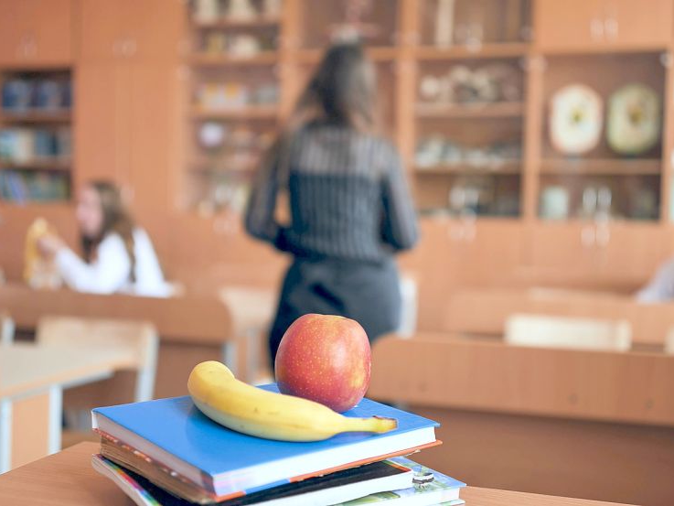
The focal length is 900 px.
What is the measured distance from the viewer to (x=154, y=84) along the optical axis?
20.2ft

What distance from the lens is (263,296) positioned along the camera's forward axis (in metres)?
3.83

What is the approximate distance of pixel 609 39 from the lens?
527 cm

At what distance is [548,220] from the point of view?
17.8 ft

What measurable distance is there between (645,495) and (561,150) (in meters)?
4.20

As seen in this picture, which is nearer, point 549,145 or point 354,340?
point 354,340

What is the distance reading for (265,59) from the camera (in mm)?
5934

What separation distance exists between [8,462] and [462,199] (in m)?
4.29

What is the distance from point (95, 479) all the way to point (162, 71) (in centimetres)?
554

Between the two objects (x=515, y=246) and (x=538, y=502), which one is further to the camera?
(x=515, y=246)

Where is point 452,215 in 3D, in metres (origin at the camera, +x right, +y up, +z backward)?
(0.73, 0.24, -5.70)

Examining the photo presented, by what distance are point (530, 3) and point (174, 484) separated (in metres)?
5.18

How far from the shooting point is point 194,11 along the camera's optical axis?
6141mm

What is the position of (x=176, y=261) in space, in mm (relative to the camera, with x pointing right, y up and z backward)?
(-1090, -56, -6103)

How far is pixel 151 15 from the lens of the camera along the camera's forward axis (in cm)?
612

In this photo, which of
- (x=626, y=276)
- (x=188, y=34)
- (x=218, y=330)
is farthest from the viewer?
(x=188, y=34)

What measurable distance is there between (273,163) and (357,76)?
32 centimetres

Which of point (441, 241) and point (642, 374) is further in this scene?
point (441, 241)

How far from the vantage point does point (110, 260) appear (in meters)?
3.54

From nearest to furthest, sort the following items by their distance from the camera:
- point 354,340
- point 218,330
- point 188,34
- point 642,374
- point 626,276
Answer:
point 354,340, point 642,374, point 218,330, point 626,276, point 188,34

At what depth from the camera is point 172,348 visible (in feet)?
9.61

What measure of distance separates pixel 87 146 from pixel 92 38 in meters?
0.75

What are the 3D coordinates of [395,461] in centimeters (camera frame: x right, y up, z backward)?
(5, -19, -83)
